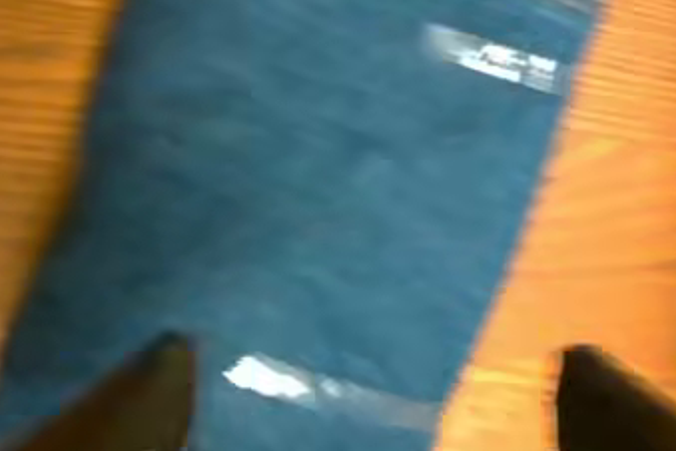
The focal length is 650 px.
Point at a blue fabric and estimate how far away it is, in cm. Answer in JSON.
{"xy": [314, 162], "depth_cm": 26.9}
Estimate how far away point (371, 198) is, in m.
0.279
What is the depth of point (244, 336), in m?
0.264
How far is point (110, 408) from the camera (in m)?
0.068
